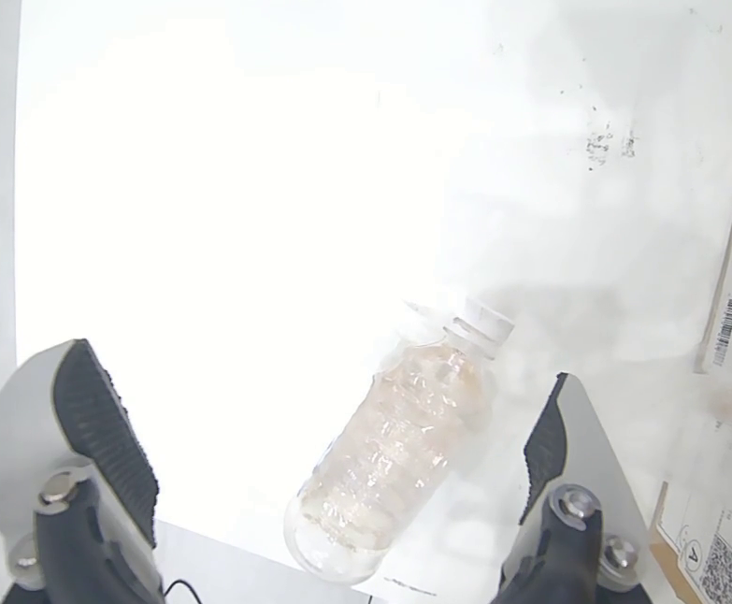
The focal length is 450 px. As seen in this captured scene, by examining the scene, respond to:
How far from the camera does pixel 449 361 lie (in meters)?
0.271

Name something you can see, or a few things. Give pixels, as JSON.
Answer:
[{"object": "clear plastic bottle", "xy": [393, 455]}]

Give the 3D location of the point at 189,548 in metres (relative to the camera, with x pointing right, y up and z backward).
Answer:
(-0.451, -0.628, -1.040)

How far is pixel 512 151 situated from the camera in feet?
0.855

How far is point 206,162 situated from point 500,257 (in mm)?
197

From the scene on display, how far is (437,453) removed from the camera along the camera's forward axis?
0.893ft

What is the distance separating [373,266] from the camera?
282 mm

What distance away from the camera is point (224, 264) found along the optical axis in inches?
11.90

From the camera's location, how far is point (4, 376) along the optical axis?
113.7cm

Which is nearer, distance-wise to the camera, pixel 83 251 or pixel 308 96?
pixel 308 96

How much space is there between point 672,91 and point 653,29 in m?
0.033

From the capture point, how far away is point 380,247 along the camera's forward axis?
0.280 m

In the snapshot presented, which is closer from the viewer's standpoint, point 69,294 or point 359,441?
point 359,441

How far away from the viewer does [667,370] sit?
251mm

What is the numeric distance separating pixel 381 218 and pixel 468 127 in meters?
0.068

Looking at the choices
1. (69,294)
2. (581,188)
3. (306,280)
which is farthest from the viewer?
(69,294)

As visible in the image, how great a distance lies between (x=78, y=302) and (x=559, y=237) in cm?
34.0

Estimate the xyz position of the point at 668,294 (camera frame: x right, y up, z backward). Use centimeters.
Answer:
(16.2, 0.4, -24.9)
